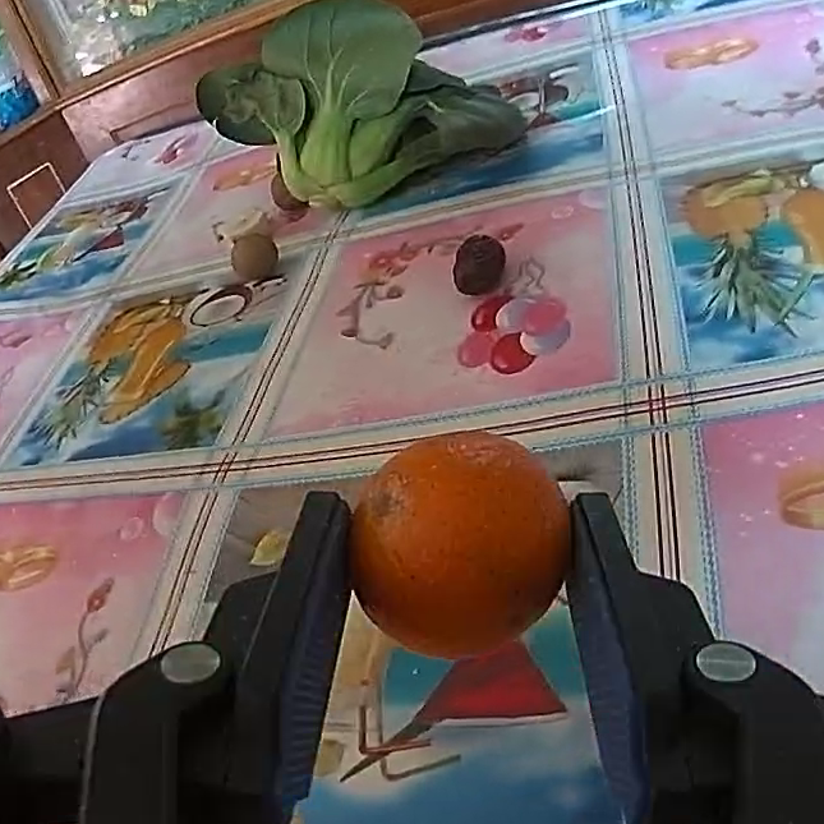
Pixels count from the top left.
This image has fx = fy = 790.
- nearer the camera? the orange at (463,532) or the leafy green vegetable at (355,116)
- The orange
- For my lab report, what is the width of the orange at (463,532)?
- About 3.1 cm
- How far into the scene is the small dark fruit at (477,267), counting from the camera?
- About 27.7 cm
